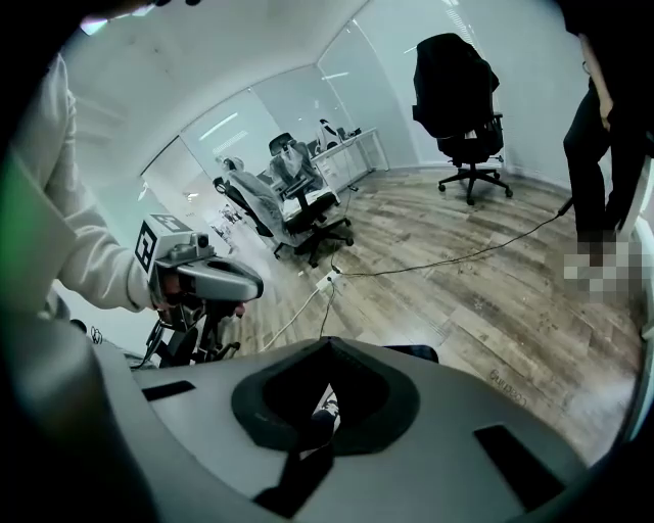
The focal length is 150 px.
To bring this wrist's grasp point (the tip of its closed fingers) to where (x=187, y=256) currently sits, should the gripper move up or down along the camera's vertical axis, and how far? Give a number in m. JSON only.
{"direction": "up", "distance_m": 0.062}

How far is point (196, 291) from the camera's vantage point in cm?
15.9

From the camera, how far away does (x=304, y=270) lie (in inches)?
56.20

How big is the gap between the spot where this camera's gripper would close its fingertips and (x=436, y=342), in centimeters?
69.4

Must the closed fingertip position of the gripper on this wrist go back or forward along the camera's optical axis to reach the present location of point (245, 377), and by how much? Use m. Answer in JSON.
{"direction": "back", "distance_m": 0.055}

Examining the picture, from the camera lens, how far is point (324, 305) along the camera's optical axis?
1.00 meters

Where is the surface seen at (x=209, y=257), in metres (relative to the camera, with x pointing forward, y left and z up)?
(0.213, 0.193, 0.009)

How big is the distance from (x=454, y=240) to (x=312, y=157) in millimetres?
2002

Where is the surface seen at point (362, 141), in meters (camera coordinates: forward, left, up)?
(2.376, -0.590, 2.234)

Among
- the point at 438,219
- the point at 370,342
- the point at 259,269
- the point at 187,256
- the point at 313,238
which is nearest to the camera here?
the point at 187,256

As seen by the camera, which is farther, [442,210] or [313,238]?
[313,238]

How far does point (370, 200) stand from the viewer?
5.892 ft

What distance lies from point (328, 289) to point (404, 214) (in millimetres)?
942

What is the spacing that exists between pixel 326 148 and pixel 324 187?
609mm

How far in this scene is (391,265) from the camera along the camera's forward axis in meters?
0.96

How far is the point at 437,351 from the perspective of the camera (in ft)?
1.68

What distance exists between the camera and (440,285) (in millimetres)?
699

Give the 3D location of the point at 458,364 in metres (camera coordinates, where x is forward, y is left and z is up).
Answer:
(0.436, -0.502, -0.395)

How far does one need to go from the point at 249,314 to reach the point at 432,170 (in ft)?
9.00

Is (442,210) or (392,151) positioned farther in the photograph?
(392,151)

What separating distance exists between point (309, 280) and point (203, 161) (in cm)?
234.9

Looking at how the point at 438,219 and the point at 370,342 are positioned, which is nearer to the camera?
the point at 370,342

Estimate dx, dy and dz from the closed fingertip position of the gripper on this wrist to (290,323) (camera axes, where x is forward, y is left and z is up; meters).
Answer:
(0.931, 0.271, -0.372)

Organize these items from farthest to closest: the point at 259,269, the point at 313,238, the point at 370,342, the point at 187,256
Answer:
the point at 259,269, the point at 313,238, the point at 370,342, the point at 187,256

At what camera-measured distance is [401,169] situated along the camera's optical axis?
2135 millimetres

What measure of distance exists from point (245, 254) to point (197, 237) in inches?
116.75

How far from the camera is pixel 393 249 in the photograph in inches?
41.18
